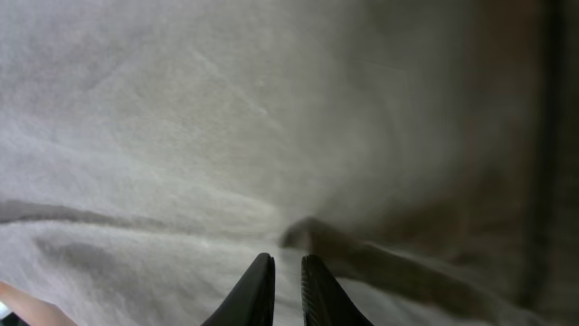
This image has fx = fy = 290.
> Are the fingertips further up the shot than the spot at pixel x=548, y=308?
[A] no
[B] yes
B
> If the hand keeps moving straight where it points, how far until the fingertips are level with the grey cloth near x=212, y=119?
0.032 meters
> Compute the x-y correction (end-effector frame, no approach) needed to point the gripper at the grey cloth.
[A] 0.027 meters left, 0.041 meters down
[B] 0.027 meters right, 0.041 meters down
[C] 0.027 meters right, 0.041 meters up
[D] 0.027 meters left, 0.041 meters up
D
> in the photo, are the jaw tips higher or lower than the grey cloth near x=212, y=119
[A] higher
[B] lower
B
